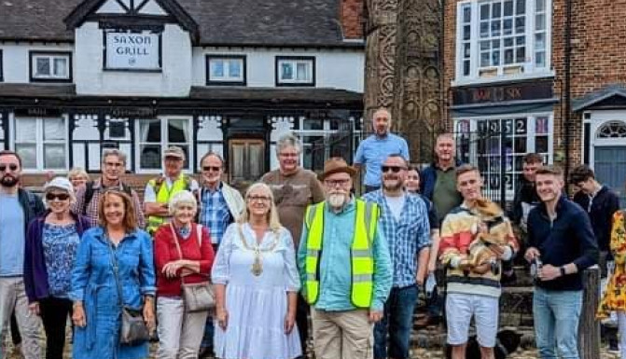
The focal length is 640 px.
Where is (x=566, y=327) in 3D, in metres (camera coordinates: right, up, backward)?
(1.76, -1.03, -4.50)

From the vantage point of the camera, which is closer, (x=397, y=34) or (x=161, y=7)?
(x=397, y=34)

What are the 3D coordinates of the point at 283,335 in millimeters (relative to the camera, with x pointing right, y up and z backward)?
(-196, -1016, -4183)

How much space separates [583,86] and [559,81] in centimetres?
58

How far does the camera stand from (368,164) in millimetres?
6002

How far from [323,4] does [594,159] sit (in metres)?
13.9

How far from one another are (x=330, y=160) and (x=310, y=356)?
91.4 inches

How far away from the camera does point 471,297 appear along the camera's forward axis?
4.60 meters

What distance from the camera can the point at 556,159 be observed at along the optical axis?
15.9m

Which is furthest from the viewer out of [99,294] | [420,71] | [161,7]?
[161,7]

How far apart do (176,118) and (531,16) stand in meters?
12.1

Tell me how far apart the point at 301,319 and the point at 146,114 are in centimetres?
1768

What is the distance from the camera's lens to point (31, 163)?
21748 millimetres

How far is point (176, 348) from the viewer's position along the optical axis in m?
4.61

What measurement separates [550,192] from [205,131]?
18.9 m

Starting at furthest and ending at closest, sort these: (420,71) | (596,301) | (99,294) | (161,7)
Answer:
(161,7) > (420,71) > (596,301) > (99,294)

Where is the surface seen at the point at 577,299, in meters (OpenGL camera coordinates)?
(1.84, -0.84, -4.53)

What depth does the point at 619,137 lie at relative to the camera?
15.4 metres

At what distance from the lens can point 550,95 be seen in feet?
53.0

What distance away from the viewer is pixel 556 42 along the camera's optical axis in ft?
52.9

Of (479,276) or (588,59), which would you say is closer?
(479,276)

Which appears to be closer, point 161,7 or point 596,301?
point 596,301

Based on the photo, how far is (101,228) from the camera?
4327 mm
